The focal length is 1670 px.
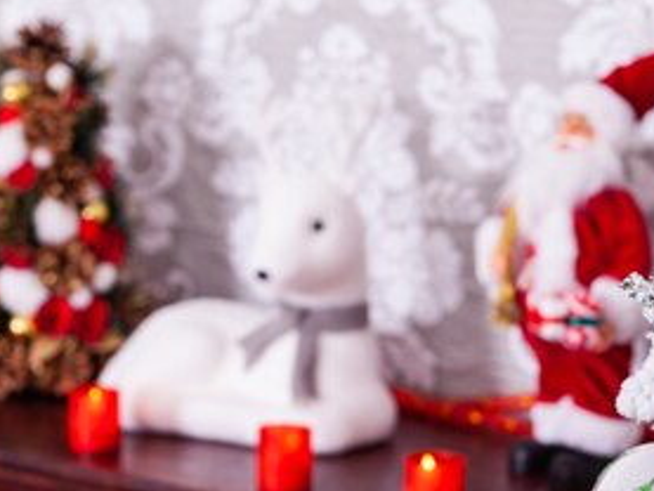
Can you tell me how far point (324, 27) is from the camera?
1.78 metres

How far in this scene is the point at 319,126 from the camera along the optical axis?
5.87 feet

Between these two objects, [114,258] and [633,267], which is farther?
[114,258]

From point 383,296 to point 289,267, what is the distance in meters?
0.24

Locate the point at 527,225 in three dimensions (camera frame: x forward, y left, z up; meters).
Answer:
(1.47, -0.18, 0.02)

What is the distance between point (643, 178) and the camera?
160 cm

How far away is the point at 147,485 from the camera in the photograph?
153 cm

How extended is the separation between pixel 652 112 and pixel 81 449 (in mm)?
633

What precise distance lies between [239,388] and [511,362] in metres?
0.28

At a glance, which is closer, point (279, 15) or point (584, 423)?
point (584, 423)

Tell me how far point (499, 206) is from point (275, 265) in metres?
0.25

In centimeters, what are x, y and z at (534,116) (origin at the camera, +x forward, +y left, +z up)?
(166, -21, 13)

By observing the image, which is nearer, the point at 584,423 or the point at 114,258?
the point at 584,423

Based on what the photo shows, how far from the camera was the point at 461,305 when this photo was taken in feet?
5.71

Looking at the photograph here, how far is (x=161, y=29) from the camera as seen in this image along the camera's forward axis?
1.89 metres

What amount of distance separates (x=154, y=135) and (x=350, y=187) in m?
0.27

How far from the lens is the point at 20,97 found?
1.78 metres

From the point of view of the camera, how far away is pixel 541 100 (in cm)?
165

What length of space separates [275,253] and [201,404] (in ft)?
0.59

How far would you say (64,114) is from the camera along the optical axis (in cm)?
178

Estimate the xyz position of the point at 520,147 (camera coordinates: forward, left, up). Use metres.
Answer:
(1.67, -0.19, 0.10)
